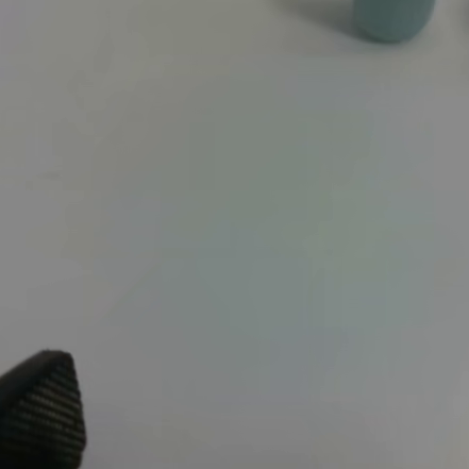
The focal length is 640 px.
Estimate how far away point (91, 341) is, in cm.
31.9
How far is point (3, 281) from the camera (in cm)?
34.2
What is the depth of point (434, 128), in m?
0.419
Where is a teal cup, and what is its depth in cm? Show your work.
Pixel: (392, 10)
Endpoints: (352, 14), (431, 14)
Size in the image = 431 − 352 = 79 px
Actual size ≈ 5.5 cm
Depth = focal length × actual size / size in the image = 640 × 5.5 / 79 = 44.6 cm
